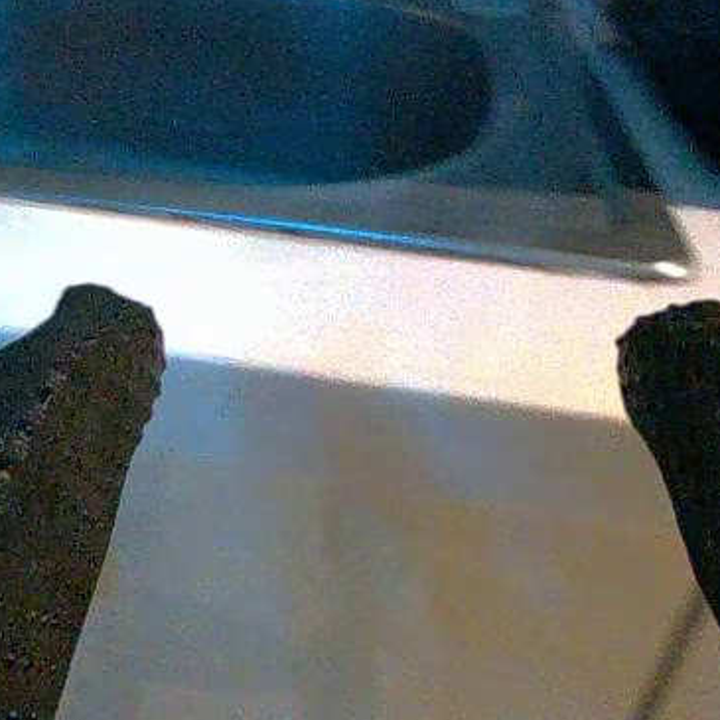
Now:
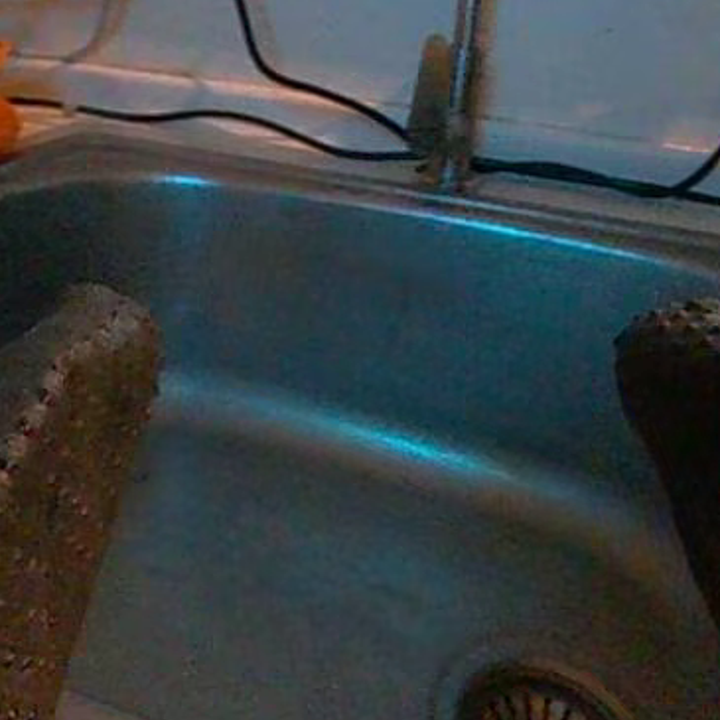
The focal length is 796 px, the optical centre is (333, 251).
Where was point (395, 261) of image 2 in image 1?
[173, 24]
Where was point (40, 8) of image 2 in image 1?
out of view
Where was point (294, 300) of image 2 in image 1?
[98, 67]
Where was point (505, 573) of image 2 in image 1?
hidden
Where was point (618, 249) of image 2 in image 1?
out of view
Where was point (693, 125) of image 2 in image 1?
out of view
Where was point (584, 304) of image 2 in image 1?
[318, 42]
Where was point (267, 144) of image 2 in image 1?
out of view
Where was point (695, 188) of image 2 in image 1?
out of view
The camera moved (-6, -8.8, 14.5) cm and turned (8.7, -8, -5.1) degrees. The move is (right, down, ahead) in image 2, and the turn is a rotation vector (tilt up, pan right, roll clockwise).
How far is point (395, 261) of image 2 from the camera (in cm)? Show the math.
Match in image 1: (173, 24)
Lens distortion: small
Corrected for the turn = (173, 24) rotated by (-8.7, 8, 5.1) degrees = (304, 145)
Shift in y = 145 − 261 = -116 px
Pixels from centre = 145 − 251 = -106 px
Depth = (focal length × move down − pixels from centre × move ahead) ÷ shift = (796 × (-8.8) − (-106) × 14.5) ÷ (-116) = (-7004.8 − (-1537)) ÷ (-116) = -5467.8 ÷ (-116) = 47.1 cm
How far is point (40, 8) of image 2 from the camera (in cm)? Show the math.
Match in image 1: out of view, so can't triangulate
Estimated depth ≈ 59.5 cm
